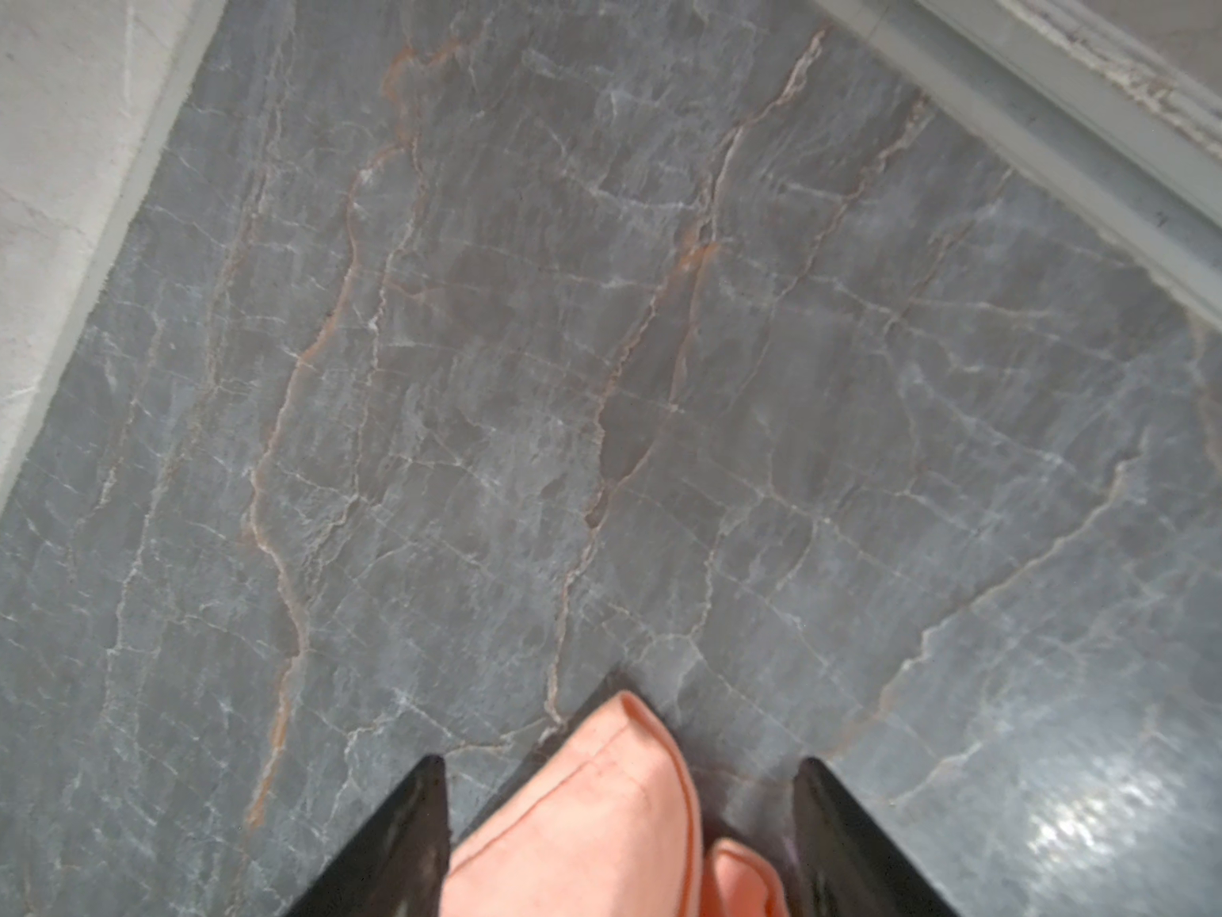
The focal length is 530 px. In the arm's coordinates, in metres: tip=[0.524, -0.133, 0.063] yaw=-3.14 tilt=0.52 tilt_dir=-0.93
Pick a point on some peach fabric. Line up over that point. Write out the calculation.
Peach fabric: pixel (584, 869)
Spot straight below the gripper: (674, 669)
Error right in the image ≈ -0.025 m
Error up in the image ≈ -0.055 m
Image right, in the arm's axes = (cos(yaw), sin(yaw)) = (cos(-3.14), sin(-3.14)) = (-1.000, -0.002)
Image up, in the arm's axes = (-sin(yaw), cos(yaw)) = (0.002, -1.000)
Move = error right × image right + error up × image up = -0.025 × (-1.000, -0.002) + (-0.055) × (0.002, -1.000) = (0.025, 0.055) m
Goal = tip + move = (0.524, -0.133) + (0.025, 0.055) = (0.549, -0.078) m
Length of the move = √(0.025² + 0.055²) = 0.060 m
Lined up before the move (within 0.02 m)? 0.060 ≥ 0.02, so no
